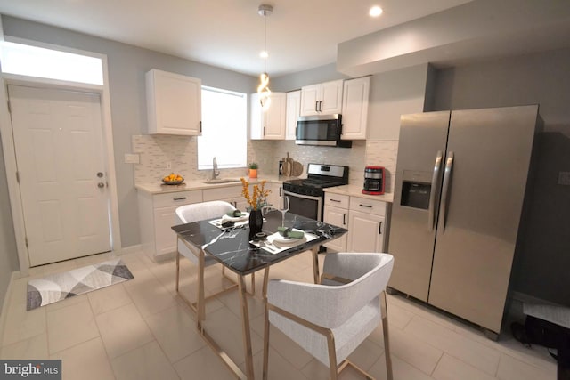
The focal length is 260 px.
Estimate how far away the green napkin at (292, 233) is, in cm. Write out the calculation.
Opposite edges: (278, 231), (304, 234)
Actual size ≈ 18.1 cm
Size in pixels = √((304 − 278)² + (234 − 231)²) = 26 px
Distance from the camera = focal length × actual size / size in pixels = 260 × 18.1 / 26 = 181.0 cm
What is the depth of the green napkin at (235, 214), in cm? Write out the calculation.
Opposite edges: (225, 214), (245, 214)
Actual size ≈ 17.7 cm
Size in pixels = 245 − 225 = 20 px
Distance from the camera = focal length × actual size / size in pixels = 260 × 17.7 / 20 = 230.1 cm
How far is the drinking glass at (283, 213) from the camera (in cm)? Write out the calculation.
Opposite edges: (287, 195), (281, 227)
Actual size ≈ 23.4 cm
Size in pixels = √((287 − 281)² + (227 − 195)²) = 33 px
Distance from the camera = focal length × actual size / size in pixels = 260 × 23.4 / 33 = 184.4 cm
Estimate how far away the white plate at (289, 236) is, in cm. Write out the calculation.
Opposite edges: (272, 239), (304, 234)
Actual size ≈ 21.5 cm
Size in pixels = √((304 − 272)² + (239 − 234)²) = 32 px
Distance from the camera = focal length × actual size / size in pixels = 260 × 21.5 / 32 = 174.7 cm
